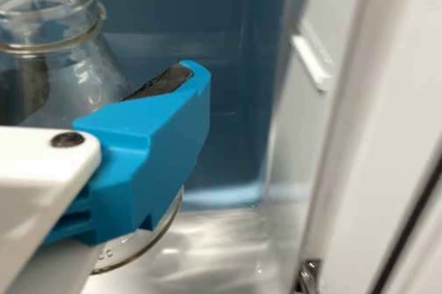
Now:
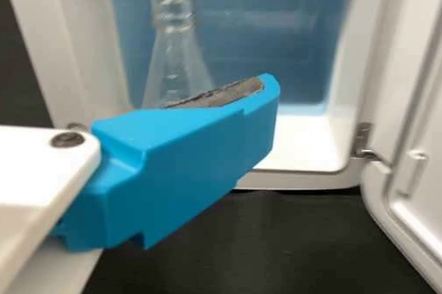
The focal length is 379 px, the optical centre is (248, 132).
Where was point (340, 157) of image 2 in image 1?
[280, 286]
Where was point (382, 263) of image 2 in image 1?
out of view
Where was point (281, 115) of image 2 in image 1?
[202, 208]
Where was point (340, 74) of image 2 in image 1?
[273, 167]
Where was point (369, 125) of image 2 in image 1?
[319, 261]
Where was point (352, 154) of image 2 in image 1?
[296, 288]
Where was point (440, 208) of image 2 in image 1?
out of view
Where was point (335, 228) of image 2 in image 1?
out of view
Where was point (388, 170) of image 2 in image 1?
out of view
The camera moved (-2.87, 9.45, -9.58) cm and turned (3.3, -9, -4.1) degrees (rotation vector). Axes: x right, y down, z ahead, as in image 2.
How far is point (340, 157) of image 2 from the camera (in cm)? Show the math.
Match in image 1: (280, 286)
Lens distortion: small
Corrected for the turn = (280, 286) rotated by (-3.3, 9, 4.1) degrees = (330, 320)
Shift in y = 320 - 157 = 163 px
Pixels from centre = 320 - 132 = 188 px
Depth = (focal length * move down - pixels from centre * move ahead) / shift = (379 * 9.45 - 188 * (-9.58)) / 163 = (3581.55 - (-1801.04)) / 163 = 5382.59 / 163 = 33.0 cm
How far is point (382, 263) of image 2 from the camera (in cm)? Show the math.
Match in image 1: out of view, so can't triangulate
Depth ≈ 28.3 cm
